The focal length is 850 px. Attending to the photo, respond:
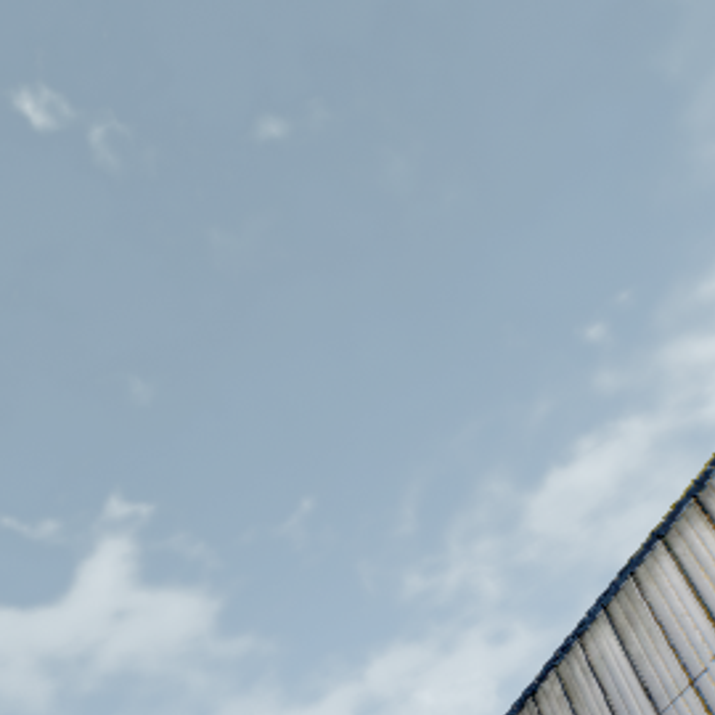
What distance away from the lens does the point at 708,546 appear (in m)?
20.2

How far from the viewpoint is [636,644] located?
21.8 m

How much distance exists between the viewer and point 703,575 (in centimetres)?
2019

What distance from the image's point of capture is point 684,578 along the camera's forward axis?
810 inches

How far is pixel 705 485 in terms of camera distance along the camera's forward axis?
20.5 metres

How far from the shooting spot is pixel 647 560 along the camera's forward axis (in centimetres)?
2192

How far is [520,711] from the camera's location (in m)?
25.9
